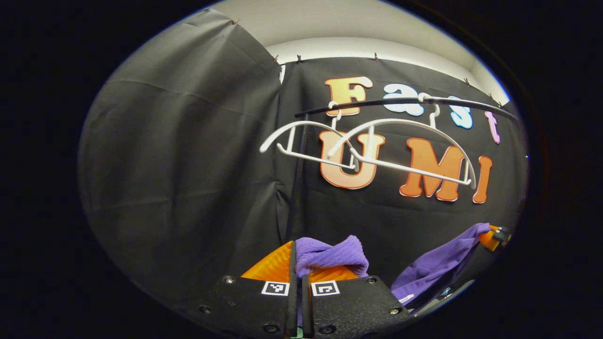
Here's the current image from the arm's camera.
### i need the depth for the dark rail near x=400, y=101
Roughly 24.6 centimeters.

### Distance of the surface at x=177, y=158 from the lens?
Somewhere near 36.0 centimeters.

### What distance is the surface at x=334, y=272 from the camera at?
Its depth is about 8.2 centimeters.

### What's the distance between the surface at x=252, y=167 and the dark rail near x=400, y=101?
That's roughly 70.5 centimeters.

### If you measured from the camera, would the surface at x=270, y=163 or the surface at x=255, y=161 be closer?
The surface at x=255, y=161 is closest.

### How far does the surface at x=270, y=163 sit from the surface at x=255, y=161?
Estimated: 14.3 centimeters.

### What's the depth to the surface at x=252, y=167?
Depth: 74.9 centimeters.

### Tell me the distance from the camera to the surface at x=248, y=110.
67.4 centimeters or so.

